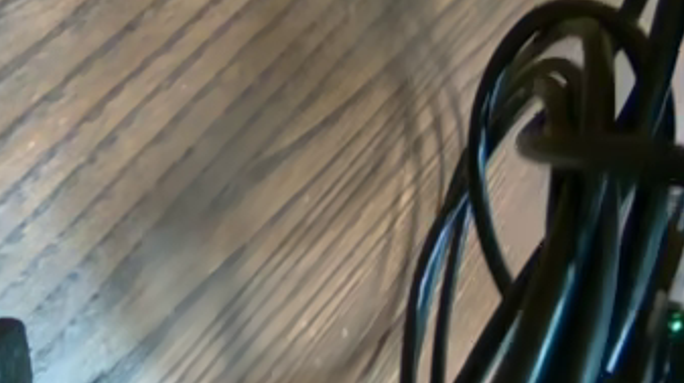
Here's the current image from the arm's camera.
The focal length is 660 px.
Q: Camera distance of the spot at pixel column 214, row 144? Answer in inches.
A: Roughly 5.1 inches.
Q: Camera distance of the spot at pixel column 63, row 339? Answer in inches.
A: Roughly 4.3 inches.
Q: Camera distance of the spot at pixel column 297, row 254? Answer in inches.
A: Roughly 6.4 inches.
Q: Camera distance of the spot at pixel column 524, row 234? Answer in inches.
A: Roughly 11.9 inches.
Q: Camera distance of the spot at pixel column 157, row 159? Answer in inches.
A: Roughly 4.7 inches.
